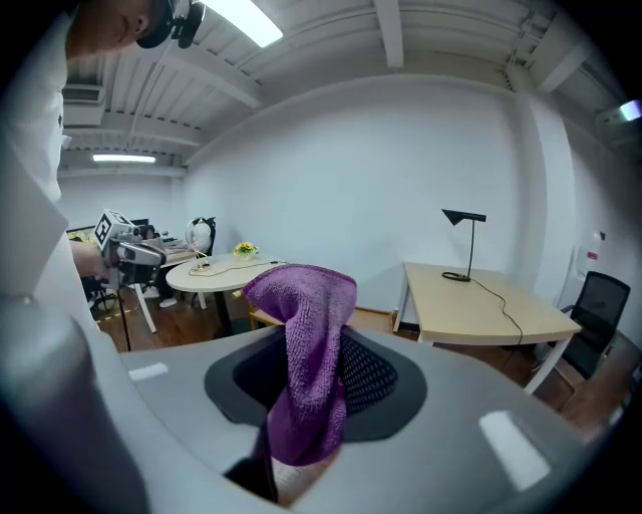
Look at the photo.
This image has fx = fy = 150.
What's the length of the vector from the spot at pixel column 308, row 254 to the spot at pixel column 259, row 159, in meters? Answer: Looks like 1.420 meters.
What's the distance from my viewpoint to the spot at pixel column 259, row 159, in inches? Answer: 67.5 inches, roughly.
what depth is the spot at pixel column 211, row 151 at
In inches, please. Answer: 85.3 inches, roughly.
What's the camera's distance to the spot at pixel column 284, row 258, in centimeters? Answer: Roughly 182.5 centimeters from the viewpoint.
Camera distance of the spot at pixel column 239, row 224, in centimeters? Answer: Maybe 209.0 centimeters.
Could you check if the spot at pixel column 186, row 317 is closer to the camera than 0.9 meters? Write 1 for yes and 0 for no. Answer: 0
